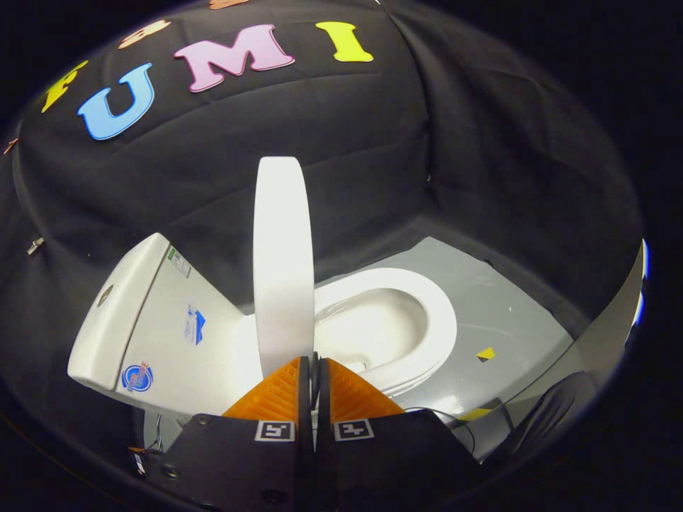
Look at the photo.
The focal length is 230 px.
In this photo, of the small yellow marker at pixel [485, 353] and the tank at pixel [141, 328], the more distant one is the small yellow marker.
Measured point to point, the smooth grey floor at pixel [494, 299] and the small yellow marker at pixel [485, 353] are 0.267 m apart.
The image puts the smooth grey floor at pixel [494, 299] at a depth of 0.784 m.
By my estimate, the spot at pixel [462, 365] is 0.616 m from the camera.
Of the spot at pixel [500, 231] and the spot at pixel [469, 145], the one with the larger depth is the spot at pixel [500, 231].
